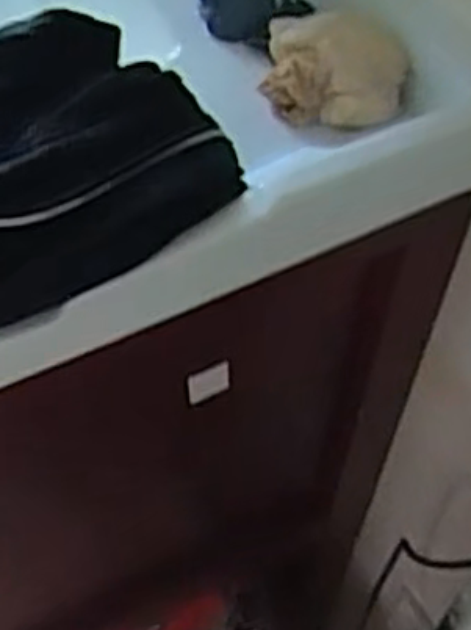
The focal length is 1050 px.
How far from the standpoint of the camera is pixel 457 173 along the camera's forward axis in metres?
0.578

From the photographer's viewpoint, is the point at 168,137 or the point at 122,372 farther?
the point at 122,372

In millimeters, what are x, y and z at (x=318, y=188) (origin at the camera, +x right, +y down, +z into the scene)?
(41, -63, 532)

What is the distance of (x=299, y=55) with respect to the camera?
596 millimetres

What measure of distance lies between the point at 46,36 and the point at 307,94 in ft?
0.503

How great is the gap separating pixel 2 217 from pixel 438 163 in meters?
0.235

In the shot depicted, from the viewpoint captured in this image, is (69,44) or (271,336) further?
(271,336)

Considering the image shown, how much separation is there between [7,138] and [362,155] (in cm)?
17.8

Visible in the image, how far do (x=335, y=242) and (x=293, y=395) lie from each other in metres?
0.302

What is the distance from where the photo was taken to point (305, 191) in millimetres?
529

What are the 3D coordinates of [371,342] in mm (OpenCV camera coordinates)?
(104, 21, 820)

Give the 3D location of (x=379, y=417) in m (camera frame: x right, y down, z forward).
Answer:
(0.116, 0.084, 0.863)

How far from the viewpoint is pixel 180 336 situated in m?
0.802

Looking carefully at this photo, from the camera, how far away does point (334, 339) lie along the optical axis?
0.820 m

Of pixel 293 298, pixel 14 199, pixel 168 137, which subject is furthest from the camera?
pixel 293 298

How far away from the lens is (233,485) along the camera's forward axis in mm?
884

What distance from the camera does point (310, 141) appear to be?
605mm

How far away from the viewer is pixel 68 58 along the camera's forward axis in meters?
0.530

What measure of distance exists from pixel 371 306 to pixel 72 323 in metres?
0.351

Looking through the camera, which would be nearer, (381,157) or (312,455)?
(381,157)

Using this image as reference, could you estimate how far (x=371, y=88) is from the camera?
0.595 m

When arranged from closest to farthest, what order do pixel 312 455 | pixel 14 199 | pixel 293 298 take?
1. pixel 14 199
2. pixel 293 298
3. pixel 312 455

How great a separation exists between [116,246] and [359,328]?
1.166 ft
